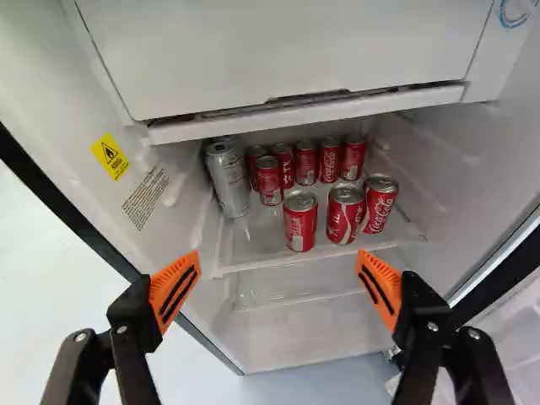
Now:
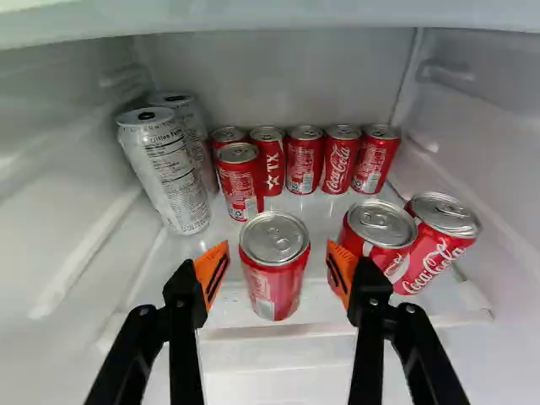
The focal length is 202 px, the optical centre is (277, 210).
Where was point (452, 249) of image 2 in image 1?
[386, 199]
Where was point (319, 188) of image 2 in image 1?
[318, 180]
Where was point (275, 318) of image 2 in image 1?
[303, 248]
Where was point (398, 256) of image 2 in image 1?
[359, 207]
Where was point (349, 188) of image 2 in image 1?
[338, 178]
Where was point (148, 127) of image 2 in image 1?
[225, 154]
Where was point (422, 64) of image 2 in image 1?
hidden
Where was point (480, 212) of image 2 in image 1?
[410, 181]
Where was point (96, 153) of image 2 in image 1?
[199, 171]
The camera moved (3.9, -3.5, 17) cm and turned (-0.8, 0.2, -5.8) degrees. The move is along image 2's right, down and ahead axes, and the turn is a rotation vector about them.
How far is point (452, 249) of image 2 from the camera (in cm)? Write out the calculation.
Match in image 1: (386, 199)
Lens distortion: small
Without the rotation = (386, 199) rotated by (0.8, -0.2, 5.8) degrees = (386, 207)
Parallax in x = 386 - 452 = -66 px
Pixels from centre = 386 - 277 = 109 px
Depth = (focal length · move right - pixels from centre · move ahead) / parallax = (202 · 3.9 - 109 · 17) / (-66) = (787.8 - 1853) / (-66) = -1065.2 / (-66) = 16.1 cm
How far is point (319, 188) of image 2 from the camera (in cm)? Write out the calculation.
Match in image 1: (318, 180)
Lens distortion: small
Without the rotation = (318, 180) rotated by (0.8, -0.2, 5.8) degrees = (320, 181)
Parallax in y = 181 - 188 = -7 px, too small to triangulate
Depth by eye ≈ 36.3 cm
